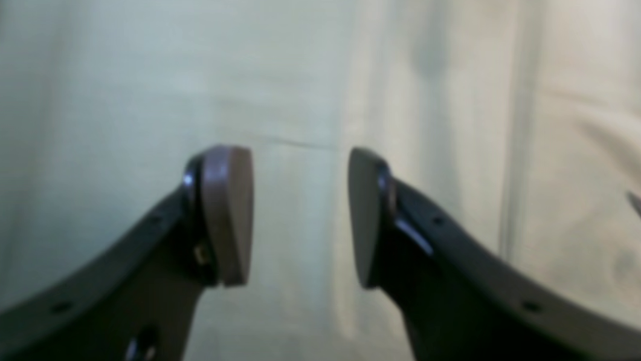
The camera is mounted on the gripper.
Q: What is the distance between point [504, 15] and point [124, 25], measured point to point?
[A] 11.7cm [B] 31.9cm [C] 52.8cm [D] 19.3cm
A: [B] 31.9cm
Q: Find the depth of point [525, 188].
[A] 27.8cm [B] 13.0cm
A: [A] 27.8cm
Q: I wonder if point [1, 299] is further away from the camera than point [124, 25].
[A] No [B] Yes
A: [A] No
